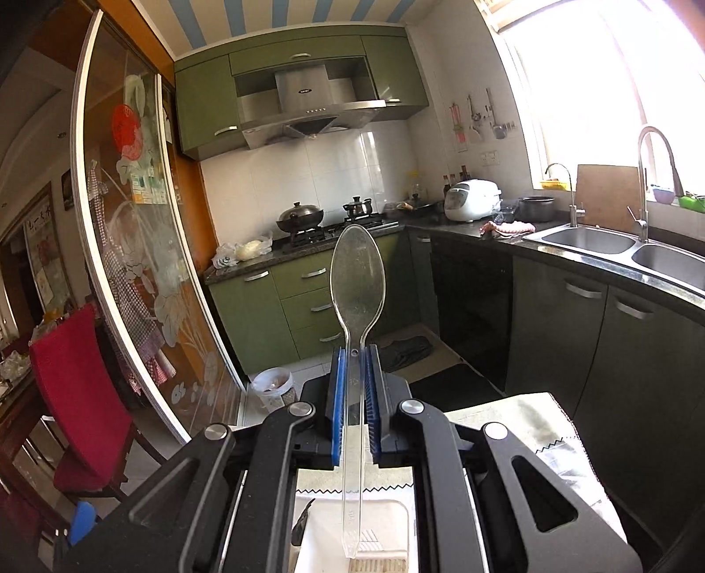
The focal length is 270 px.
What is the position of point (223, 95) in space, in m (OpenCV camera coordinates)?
(-0.825, -1.266, 1.279)

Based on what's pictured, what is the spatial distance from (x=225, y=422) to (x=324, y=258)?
1079mm

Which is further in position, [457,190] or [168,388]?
[457,190]

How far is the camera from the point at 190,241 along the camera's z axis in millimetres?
1388

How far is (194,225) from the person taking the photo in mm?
1543

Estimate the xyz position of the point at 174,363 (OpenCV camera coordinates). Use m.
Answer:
(-0.705, 0.292, 0.898)

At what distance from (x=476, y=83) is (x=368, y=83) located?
76.3 centimetres

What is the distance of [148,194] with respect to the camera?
0.942 meters

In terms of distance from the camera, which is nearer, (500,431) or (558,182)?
(500,431)

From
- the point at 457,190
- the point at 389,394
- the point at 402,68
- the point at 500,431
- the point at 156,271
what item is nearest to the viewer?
the point at 500,431

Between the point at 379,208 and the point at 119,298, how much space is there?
6.249 ft

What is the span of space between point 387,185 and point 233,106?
133.8cm

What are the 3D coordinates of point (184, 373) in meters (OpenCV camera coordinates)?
(-0.699, 0.348, 0.956)

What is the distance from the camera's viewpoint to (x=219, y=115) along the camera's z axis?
131.8 cm

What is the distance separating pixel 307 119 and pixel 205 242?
3.535ft

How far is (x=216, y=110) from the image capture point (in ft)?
4.271

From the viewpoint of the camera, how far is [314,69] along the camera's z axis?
1.428 metres

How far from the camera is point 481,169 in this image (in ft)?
4.850

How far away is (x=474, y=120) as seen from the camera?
135.5 cm

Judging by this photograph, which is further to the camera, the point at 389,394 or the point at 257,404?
the point at 257,404

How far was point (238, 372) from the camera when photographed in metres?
1.642

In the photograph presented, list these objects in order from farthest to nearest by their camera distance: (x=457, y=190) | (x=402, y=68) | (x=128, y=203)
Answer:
1. (x=402, y=68)
2. (x=457, y=190)
3. (x=128, y=203)

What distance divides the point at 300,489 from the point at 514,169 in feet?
5.499
